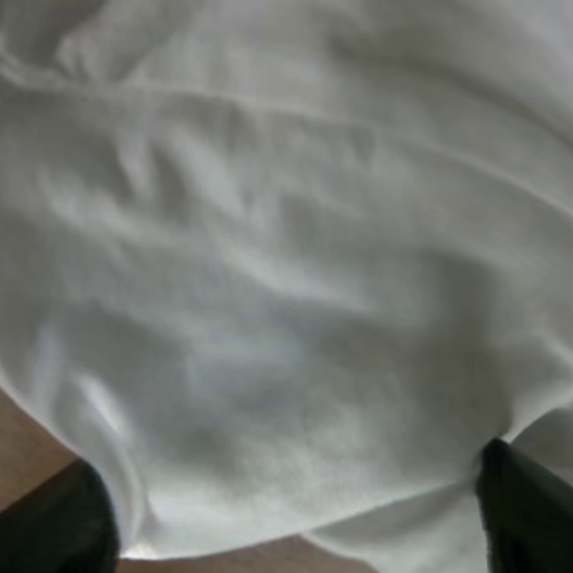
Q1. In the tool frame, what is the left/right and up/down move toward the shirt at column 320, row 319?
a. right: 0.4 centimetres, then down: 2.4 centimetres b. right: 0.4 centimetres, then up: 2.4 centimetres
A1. b.

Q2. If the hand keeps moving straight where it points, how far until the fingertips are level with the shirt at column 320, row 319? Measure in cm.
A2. 1.4 centimetres.

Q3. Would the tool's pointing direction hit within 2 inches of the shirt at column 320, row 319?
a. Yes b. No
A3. a.

